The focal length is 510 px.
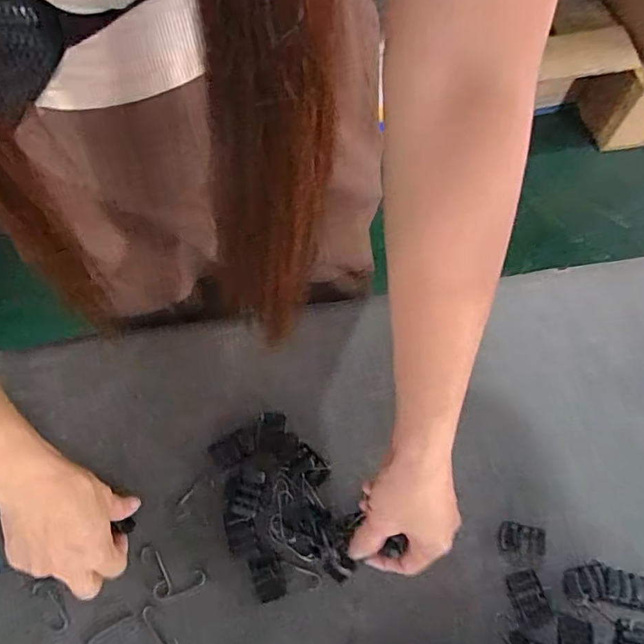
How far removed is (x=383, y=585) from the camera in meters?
0.403

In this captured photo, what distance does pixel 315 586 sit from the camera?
0.397m

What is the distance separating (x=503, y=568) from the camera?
415 mm

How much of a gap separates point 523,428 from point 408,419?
0.656 feet

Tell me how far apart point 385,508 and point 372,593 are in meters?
0.109

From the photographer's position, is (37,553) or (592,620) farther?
(592,620)

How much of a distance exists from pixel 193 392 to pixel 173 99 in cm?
25.0

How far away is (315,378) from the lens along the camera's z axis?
0.484 metres

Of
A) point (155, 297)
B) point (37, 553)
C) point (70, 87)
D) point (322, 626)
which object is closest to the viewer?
point (70, 87)

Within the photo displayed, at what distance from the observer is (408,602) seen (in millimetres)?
399

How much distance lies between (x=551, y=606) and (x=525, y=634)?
1.24 inches

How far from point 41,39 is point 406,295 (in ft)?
0.790

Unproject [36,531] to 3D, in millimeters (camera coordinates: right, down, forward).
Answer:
(-192, 141, 322)

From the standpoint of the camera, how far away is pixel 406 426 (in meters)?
0.326

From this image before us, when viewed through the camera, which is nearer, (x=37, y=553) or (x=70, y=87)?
(x=70, y=87)

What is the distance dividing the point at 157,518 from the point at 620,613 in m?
0.382

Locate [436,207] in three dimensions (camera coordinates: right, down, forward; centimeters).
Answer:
(6.1, -6.0, 28.7)

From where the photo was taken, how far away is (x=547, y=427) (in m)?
0.477

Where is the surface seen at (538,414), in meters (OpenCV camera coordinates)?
(0.199, 0.088, 0.484)

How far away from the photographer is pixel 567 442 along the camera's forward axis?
0.471m

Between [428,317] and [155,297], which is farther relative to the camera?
[155,297]

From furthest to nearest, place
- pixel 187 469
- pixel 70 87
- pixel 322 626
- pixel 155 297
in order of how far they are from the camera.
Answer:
pixel 155 297 → pixel 187 469 → pixel 322 626 → pixel 70 87

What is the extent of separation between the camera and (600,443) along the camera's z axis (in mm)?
476
